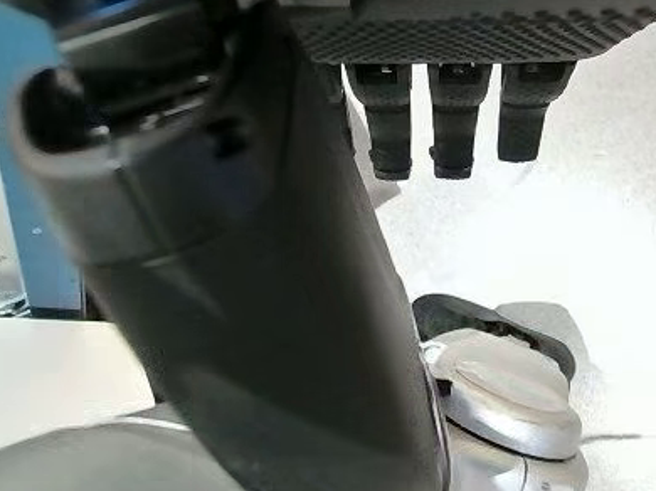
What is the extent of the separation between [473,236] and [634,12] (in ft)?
2.09

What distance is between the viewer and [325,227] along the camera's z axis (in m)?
0.06

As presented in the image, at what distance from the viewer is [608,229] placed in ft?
1.99

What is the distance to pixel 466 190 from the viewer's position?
69.6 cm

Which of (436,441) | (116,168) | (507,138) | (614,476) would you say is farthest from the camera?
(614,476)

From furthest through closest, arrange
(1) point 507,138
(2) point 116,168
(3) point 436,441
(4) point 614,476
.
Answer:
(4) point 614,476 > (1) point 507,138 > (3) point 436,441 > (2) point 116,168

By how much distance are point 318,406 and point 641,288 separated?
2.117ft

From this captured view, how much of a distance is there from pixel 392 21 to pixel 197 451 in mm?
85

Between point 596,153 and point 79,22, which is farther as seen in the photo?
point 596,153

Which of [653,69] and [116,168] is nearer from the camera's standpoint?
[116,168]

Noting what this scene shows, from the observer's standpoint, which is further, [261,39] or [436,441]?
[436,441]

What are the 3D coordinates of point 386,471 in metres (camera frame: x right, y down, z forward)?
(0.010, 0.037, 0.082)

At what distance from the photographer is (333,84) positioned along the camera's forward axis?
0.12 m

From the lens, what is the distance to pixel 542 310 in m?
0.63

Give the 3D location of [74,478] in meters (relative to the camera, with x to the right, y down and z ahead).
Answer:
(-0.041, 0.039, 0.091)

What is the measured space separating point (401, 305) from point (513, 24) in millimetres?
45

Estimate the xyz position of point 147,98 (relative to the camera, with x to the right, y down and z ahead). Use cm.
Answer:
(-1.7, -1.4, 5.1)

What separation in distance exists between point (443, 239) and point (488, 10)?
652 millimetres

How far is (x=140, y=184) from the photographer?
0.161ft

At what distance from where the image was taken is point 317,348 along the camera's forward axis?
6.4 centimetres

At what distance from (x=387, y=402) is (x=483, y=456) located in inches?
7.29

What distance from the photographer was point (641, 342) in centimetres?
57.2

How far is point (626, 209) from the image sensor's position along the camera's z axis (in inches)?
23.71
